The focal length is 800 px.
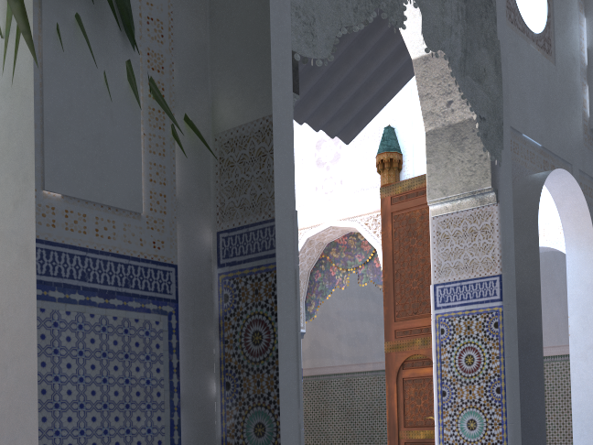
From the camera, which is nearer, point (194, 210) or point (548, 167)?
point (194, 210)

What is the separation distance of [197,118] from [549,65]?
243cm

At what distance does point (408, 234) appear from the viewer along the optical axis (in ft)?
18.8

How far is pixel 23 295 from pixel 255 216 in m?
0.66

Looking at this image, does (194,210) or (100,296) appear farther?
(194,210)

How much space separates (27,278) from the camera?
5.20 feet

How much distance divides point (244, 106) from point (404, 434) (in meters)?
3.83

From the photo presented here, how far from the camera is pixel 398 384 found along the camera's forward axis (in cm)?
557

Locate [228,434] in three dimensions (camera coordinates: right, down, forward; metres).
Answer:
(-0.18, 0.53, 2.01)

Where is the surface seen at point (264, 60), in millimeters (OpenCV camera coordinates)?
(-75, -390, 2141)

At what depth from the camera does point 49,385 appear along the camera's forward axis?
1697 millimetres

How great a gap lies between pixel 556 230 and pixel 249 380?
141 inches

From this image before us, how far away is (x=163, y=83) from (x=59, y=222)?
0.50 metres

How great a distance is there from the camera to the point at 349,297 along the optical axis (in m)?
9.00

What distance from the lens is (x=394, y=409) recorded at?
554cm

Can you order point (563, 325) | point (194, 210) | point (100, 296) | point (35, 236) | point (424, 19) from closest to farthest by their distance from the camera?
1. point (35, 236)
2. point (100, 296)
3. point (194, 210)
4. point (424, 19)
5. point (563, 325)

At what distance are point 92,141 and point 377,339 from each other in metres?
6.99

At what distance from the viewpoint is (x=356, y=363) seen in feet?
28.8

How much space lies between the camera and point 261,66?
2147 millimetres

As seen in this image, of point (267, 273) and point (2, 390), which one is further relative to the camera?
point (267, 273)

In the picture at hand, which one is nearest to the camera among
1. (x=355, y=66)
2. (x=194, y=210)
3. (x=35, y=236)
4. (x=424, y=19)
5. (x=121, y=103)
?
(x=35, y=236)

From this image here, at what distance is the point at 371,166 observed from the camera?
618 centimetres

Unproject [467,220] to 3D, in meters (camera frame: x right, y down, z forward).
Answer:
(0.61, -0.01, 2.91)
